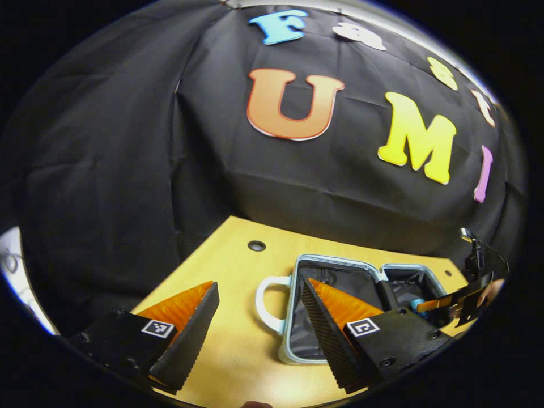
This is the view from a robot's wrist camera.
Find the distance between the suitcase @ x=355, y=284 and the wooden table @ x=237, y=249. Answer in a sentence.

The distance of the suitcase @ x=355, y=284 from the wooden table @ x=237, y=249 is about 0.312 metres.

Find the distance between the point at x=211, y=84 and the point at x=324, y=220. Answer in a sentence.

The distance of the point at x=211, y=84 from the point at x=324, y=220 is about 0.646 metres.

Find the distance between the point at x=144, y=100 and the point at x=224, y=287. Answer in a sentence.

The distance of the point at x=144, y=100 from the point at x=224, y=287 is about 0.651 metres.

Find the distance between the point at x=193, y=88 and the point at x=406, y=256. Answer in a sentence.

The distance of the point at x=193, y=88 from the point at x=406, y=256 is about 1.043 metres.

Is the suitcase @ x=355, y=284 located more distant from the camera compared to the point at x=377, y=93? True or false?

false

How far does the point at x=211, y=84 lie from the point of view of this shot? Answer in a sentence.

From where the picture was taken, the point at x=211, y=84 is about 0.465 metres away.

